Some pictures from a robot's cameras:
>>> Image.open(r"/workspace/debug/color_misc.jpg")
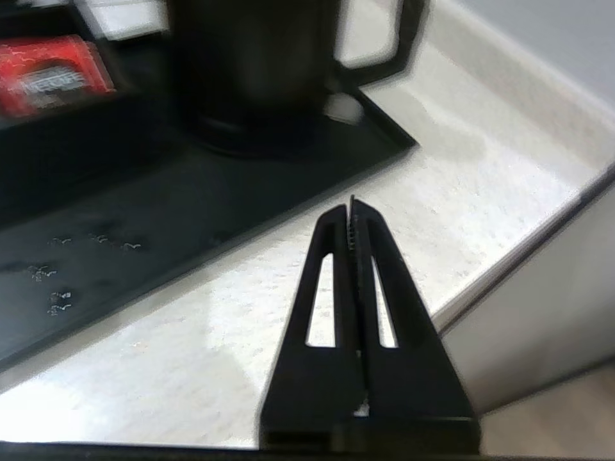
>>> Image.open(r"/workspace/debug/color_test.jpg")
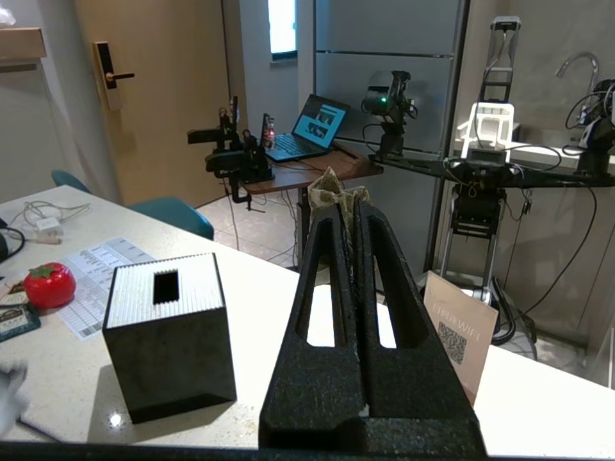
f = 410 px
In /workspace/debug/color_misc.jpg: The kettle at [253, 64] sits 26.5 centimeters from the camera.
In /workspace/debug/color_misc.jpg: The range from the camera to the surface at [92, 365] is 23.1 centimeters.
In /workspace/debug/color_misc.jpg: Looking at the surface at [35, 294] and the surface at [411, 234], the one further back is the surface at [411, 234].
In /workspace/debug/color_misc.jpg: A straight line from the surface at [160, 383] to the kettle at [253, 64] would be 20.3 centimeters long.
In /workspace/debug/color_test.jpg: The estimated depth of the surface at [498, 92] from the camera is 134.8 centimeters.
